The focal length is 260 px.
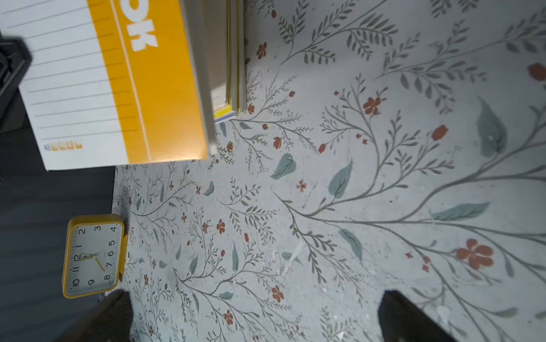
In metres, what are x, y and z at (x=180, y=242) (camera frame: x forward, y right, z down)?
(0.390, -0.141, 0.099)

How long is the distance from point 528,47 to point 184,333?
44.7 cm

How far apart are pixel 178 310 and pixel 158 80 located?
348 mm

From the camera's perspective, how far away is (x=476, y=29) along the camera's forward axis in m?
0.160

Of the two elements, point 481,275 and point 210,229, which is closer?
point 481,275

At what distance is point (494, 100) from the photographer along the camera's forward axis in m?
0.155

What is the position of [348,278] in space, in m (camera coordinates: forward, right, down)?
(0.212, 0.058, 0.078)

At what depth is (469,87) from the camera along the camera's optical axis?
0.533 ft

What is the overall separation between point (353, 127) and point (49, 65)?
21.8 centimetres

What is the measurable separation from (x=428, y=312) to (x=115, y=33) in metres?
0.250

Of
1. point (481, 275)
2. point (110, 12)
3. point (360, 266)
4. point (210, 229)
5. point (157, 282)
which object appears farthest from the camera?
point (157, 282)

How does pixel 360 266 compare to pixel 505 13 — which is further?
pixel 360 266

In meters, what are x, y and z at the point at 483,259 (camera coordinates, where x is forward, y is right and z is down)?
(0.158, 0.119, 0.046)

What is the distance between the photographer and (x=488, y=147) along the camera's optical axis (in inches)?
6.17

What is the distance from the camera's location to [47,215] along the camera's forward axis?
0.577 meters

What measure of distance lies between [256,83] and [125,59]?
161 mm

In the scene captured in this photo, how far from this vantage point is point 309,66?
24.1 cm

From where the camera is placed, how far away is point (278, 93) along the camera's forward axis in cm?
26.6

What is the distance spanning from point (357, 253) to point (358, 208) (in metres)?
0.033

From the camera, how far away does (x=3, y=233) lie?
20.75 inches

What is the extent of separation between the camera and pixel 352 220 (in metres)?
0.210

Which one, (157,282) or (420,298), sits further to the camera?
(157,282)

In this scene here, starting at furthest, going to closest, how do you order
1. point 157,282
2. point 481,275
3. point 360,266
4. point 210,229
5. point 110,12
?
point 157,282, point 210,229, point 360,266, point 481,275, point 110,12
